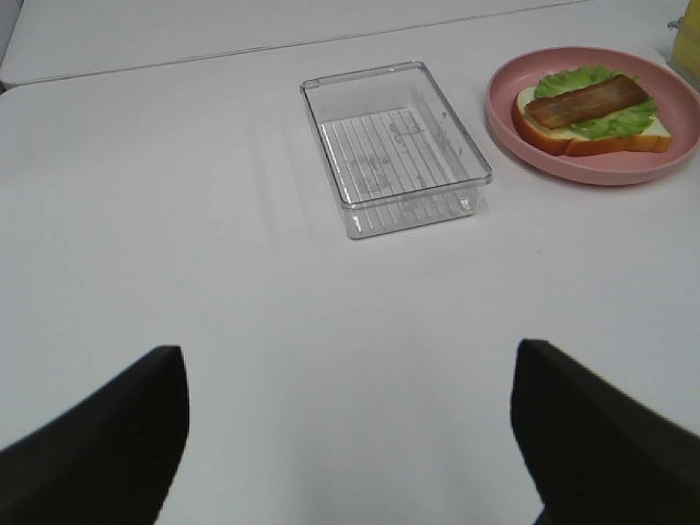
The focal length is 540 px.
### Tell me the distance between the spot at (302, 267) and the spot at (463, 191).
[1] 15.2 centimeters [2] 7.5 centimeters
[1]

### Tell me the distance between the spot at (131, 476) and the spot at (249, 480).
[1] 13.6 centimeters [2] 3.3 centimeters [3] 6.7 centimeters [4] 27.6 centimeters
[4]

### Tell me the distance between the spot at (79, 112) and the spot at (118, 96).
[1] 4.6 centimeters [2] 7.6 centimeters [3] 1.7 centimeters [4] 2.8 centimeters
[1]

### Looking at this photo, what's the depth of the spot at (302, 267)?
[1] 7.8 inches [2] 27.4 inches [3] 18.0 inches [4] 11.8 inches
[3]

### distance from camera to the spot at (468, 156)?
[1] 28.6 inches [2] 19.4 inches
[2]

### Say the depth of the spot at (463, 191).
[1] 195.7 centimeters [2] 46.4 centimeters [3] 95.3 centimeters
[2]

